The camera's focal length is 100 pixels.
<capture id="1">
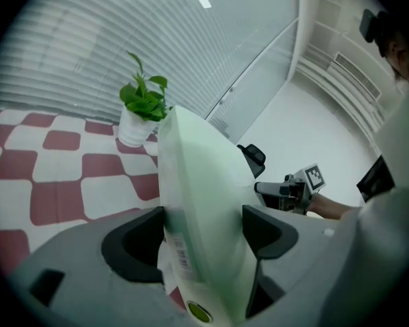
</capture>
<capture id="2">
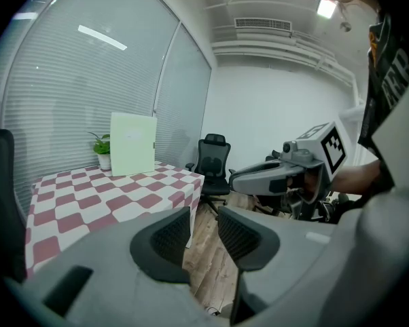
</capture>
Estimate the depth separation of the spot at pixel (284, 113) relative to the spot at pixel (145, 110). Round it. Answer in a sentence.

My estimate is 0.70 m.

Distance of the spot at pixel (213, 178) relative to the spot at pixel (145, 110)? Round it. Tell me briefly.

Looks like 1.23 m.

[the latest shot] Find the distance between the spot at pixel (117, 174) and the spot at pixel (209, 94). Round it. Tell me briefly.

Just about 2.01 m.

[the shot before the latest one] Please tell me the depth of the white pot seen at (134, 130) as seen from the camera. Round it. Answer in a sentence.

Its depth is about 0.22 m.

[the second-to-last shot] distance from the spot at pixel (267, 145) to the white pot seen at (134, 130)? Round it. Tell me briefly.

~1.76 m

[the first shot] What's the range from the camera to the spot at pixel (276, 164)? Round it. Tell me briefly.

Close to 1.47 m.

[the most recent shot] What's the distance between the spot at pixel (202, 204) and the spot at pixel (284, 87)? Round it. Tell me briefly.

roughly 2.62 m

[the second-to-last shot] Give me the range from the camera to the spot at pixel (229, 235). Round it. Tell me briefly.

Somewhere near 0.08 m.

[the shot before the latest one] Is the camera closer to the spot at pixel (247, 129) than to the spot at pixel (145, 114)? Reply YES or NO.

NO

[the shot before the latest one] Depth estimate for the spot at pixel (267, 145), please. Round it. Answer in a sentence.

It's about 1.49 m away.

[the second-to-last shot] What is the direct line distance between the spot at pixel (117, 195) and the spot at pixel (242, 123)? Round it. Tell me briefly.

~1.36 m

